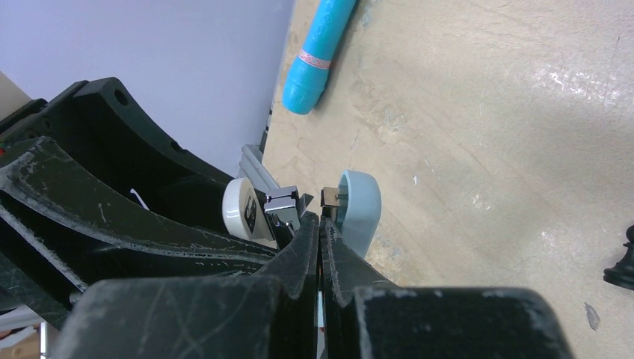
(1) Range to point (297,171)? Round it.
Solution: 45 centimeters.
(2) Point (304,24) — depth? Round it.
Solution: Depth: 41 centimeters.
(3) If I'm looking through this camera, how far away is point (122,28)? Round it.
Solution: Point (122,28) sits about 41 centimeters away.
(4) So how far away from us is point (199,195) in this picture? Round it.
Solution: Close to 16 centimeters.
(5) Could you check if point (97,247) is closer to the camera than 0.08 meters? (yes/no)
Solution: no
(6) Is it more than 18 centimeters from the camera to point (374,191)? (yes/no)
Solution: no
